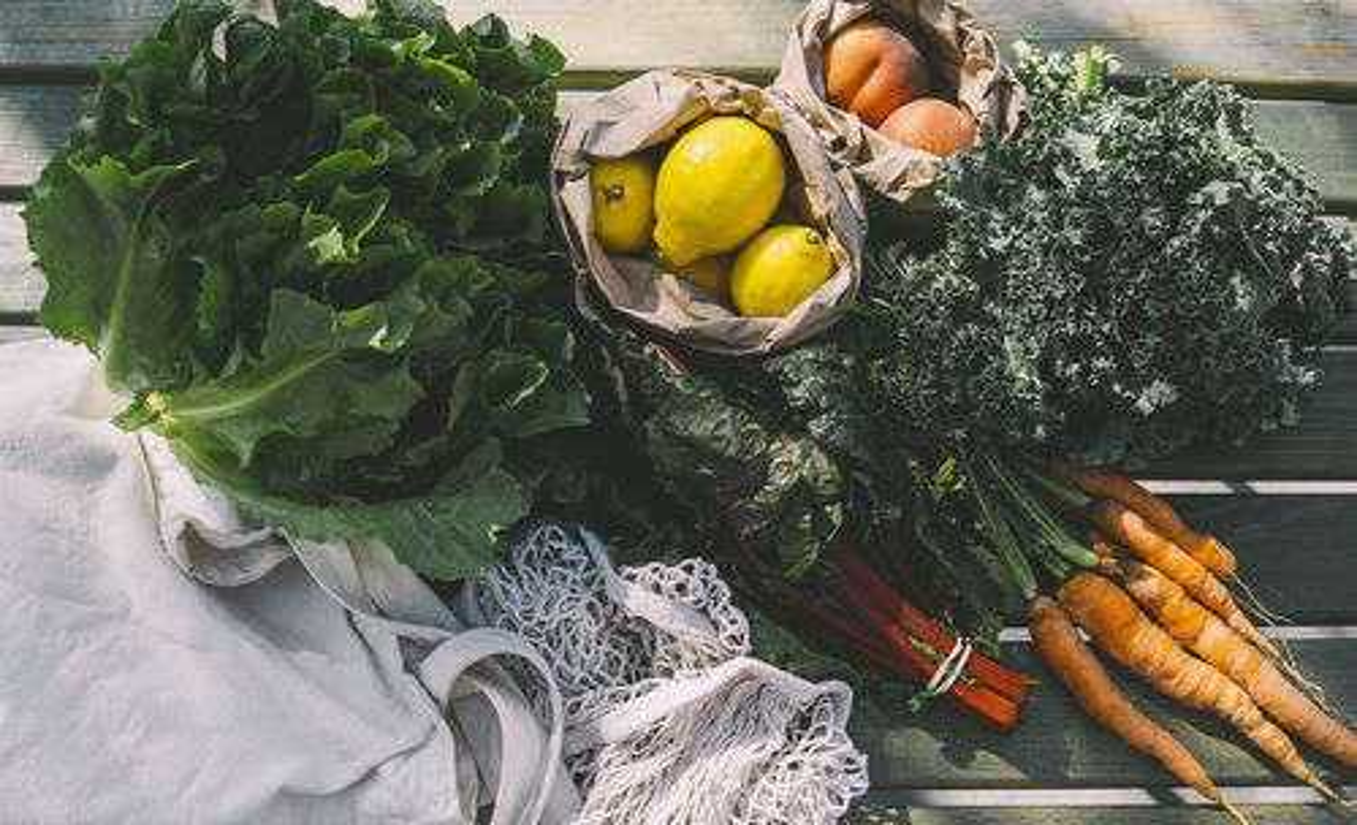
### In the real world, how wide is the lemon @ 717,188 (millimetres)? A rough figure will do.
Approximately 62 mm.

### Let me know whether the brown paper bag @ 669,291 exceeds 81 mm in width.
Yes.

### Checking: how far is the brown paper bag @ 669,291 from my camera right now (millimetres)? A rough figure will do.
Approximately 801 mm.

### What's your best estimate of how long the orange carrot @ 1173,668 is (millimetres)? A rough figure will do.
Approximately 200 mm.

